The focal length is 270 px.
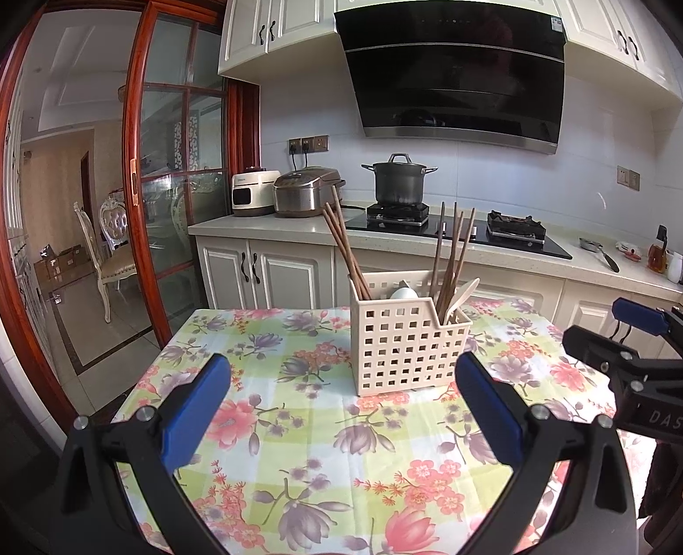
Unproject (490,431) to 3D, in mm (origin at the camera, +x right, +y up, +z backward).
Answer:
(53, -54, -73)

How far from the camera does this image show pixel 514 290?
675 mm

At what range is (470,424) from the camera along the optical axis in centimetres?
27.7

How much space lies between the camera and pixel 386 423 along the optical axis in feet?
0.973

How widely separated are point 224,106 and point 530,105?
164.0 centimetres

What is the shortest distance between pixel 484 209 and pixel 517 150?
0.344 m

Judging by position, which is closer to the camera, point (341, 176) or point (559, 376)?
point (559, 376)

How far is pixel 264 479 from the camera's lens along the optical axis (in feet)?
0.716

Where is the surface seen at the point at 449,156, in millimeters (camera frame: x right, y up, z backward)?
(506, 570, -1119)

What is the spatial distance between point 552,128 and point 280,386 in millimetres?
1295

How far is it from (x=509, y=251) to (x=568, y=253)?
0.804 ft

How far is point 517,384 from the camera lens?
0.328 meters

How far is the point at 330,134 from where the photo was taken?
1322 mm

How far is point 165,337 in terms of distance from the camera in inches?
47.66

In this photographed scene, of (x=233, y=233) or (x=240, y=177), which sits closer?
(x=233, y=233)

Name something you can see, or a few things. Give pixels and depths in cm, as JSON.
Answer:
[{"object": "cream perforated utensil caddy", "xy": [405, 347], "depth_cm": 31.1}, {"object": "wooden sliding door", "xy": [136, 166], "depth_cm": 90.6}, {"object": "grey stockpot", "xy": [400, 181], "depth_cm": 92.4}, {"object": "desk", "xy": [299, 430], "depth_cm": 28.7}, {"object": "black range hood", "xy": [455, 74], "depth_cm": 77.7}]

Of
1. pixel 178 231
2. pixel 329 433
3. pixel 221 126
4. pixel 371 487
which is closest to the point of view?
pixel 371 487

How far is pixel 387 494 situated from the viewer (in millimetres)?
203
